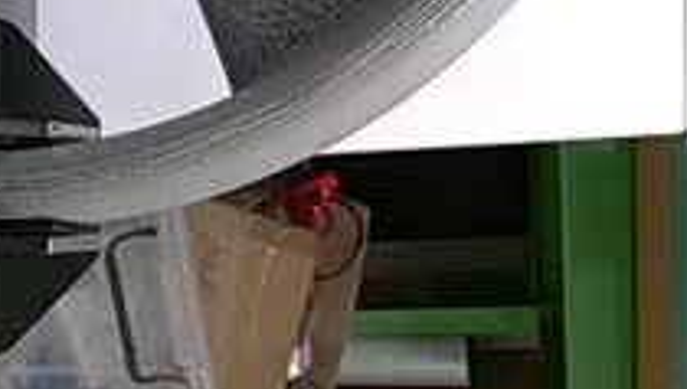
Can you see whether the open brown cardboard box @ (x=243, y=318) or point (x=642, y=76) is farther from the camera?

the open brown cardboard box @ (x=243, y=318)

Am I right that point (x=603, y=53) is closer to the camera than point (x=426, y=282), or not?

yes

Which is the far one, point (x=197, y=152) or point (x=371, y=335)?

point (x=371, y=335)

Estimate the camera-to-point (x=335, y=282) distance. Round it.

approx. 102cm

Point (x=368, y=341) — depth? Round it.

approx. 136cm

